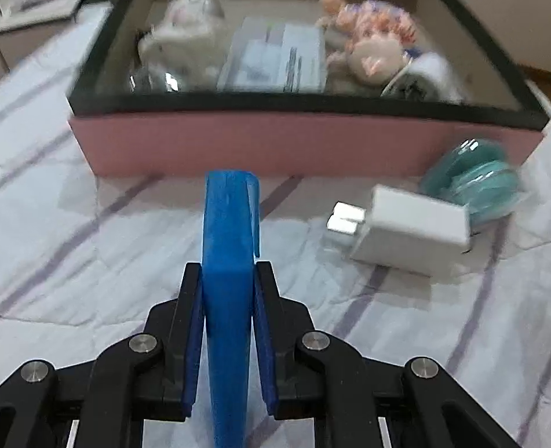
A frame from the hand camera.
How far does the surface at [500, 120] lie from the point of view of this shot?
6.6 inches.
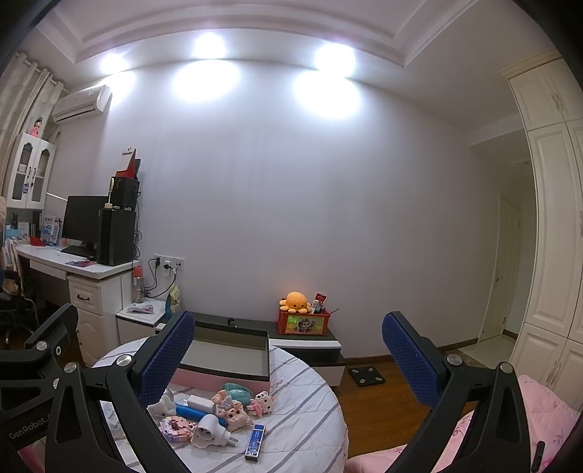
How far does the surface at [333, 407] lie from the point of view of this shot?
15.1 inches.
